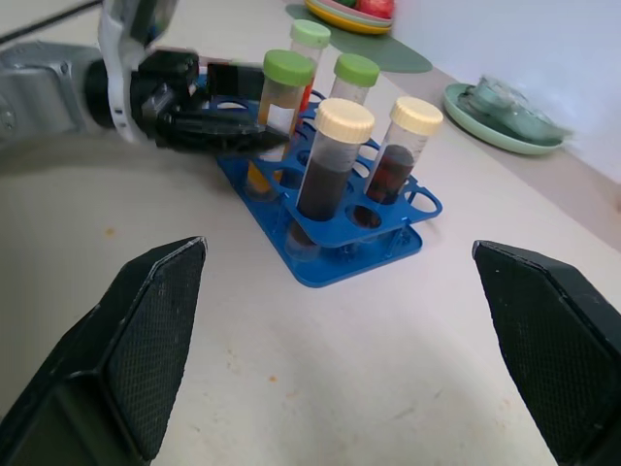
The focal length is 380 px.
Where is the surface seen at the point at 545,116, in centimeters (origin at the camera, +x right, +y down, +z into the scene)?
(36.2, -17.4, 57.5)

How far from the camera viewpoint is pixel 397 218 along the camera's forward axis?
289 millimetres

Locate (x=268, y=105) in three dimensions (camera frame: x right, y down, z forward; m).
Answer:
(-0.026, -0.089, 0.270)

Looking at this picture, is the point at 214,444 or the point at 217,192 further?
the point at 217,192

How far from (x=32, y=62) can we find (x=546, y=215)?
0.504 m

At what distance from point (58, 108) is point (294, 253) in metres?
0.189

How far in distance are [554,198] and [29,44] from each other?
55.5 centimetres

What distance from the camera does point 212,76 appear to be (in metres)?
0.331

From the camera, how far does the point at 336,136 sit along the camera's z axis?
22.2cm

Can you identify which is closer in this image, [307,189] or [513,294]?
[513,294]

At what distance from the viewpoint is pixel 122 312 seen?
63 millimetres

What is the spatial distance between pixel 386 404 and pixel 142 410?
18.6cm

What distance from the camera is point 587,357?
62mm

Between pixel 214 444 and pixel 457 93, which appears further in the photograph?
pixel 457 93

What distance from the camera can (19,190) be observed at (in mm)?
265

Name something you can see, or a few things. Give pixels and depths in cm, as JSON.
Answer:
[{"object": "rack", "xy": [389, 248], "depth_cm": 30.6}]

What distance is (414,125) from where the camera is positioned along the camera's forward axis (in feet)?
0.840

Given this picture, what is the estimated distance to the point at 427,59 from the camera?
30.39 inches
